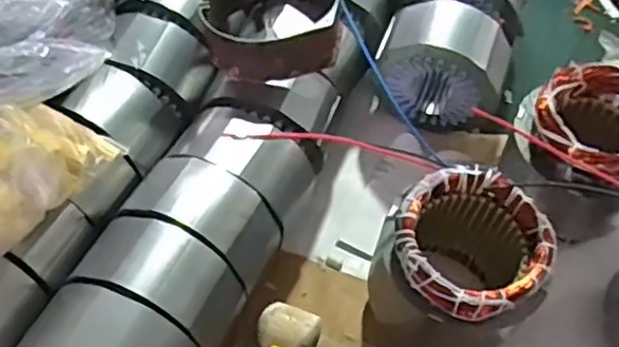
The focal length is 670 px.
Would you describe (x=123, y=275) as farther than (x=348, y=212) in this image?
No

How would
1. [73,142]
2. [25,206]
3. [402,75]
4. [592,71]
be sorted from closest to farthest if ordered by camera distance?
[25,206], [73,142], [592,71], [402,75]

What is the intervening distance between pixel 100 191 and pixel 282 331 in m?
0.233

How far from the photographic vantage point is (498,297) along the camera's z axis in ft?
1.897

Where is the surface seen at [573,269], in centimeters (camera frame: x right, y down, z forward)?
(29.1, 10.6, 74.8)

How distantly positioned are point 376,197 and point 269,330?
0.226 metres

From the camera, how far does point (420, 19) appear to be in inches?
30.81

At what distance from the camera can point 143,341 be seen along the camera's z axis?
57.0 centimetres

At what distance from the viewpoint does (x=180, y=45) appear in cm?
75.6

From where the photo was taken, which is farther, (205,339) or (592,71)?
(592,71)

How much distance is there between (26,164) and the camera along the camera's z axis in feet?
1.792

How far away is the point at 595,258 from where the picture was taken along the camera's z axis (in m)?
0.752

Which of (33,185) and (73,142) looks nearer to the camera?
(33,185)

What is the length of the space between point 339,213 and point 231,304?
224 mm

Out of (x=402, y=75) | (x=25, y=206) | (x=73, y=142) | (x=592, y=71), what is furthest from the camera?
(x=402, y=75)

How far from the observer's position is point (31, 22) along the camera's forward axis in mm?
624

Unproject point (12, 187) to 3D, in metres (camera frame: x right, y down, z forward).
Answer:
(-0.243, 0.011, 0.540)

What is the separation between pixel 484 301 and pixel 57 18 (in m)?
0.488

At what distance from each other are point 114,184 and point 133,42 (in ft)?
0.529

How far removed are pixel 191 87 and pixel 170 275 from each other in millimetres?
258

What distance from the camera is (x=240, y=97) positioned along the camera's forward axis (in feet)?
2.379

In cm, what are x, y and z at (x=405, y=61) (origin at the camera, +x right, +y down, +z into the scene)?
(11.1, -12.9, 77.7)

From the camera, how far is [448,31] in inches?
30.02
